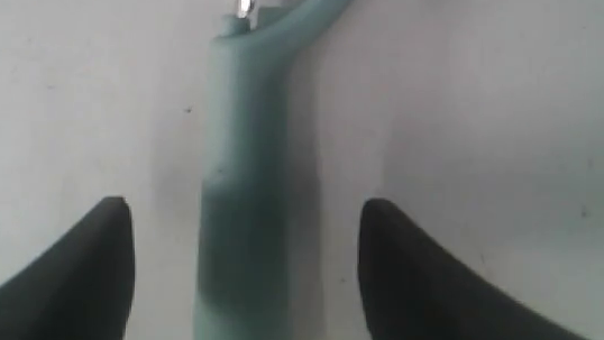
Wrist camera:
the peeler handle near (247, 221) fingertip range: 0.6 centimetres.
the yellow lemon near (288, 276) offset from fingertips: No yellow lemon visible.
